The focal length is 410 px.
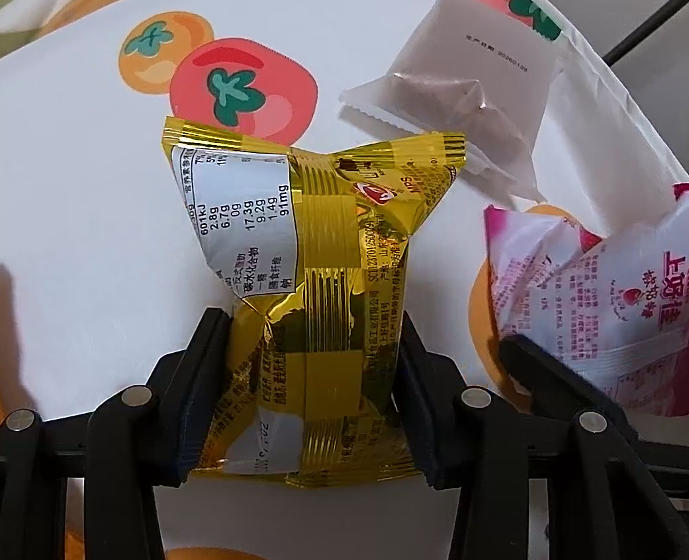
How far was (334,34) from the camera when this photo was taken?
160 mm

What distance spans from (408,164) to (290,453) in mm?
80

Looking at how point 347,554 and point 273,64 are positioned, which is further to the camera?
point 273,64

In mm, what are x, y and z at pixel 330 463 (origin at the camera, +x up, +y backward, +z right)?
(-49, -102, -3)

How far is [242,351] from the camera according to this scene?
0.10 meters

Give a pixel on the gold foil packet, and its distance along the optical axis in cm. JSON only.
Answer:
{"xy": [308, 296], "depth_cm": 8.9}

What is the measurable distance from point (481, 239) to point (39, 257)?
0.17 metres

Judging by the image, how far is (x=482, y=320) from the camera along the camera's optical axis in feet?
0.50

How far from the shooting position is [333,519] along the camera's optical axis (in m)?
0.13

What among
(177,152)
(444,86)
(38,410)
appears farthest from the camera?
(444,86)

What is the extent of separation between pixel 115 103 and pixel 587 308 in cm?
18.8

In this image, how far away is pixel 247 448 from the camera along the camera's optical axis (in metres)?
0.10

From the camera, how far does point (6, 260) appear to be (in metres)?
0.11

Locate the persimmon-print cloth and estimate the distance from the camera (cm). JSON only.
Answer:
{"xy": [43, 157], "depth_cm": 12.0}

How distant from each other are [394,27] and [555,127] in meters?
0.09

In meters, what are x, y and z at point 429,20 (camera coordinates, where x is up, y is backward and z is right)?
(0.109, -0.147, 0.039)

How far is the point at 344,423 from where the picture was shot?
9.7cm

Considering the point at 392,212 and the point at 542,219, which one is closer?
the point at 392,212

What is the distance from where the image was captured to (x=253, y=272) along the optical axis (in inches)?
3.52
